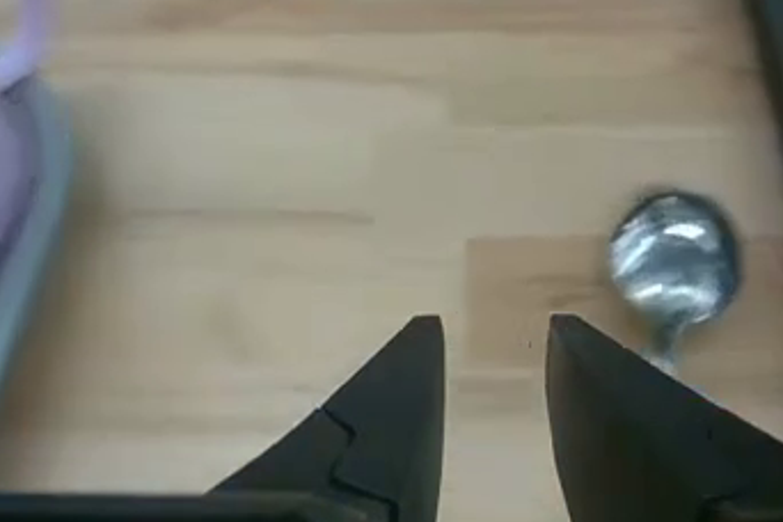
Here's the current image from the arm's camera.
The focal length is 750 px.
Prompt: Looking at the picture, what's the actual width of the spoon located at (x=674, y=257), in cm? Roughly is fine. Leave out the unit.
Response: 4

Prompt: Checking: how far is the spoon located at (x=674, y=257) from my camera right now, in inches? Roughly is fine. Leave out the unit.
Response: 9

